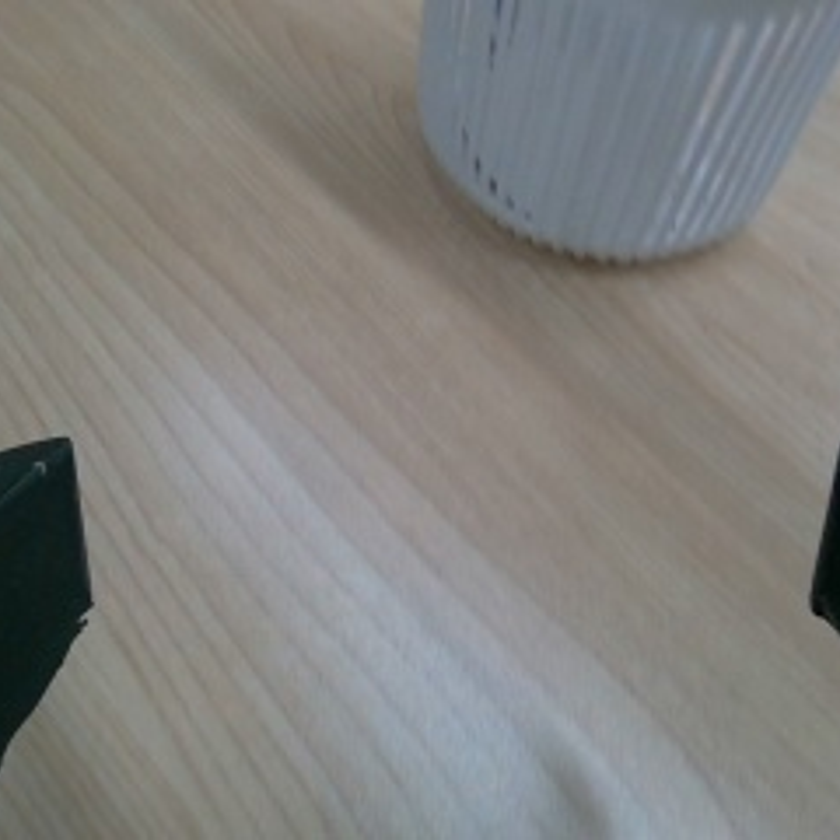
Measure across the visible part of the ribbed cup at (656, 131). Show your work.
True size ≈ 10.8 cm
Endpoints: (425, 131), (799, 131)
Size in the image = 799 - 425 = 374 px
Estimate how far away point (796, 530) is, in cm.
18.3
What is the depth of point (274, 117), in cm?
27.9
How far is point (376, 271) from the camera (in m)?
0.23
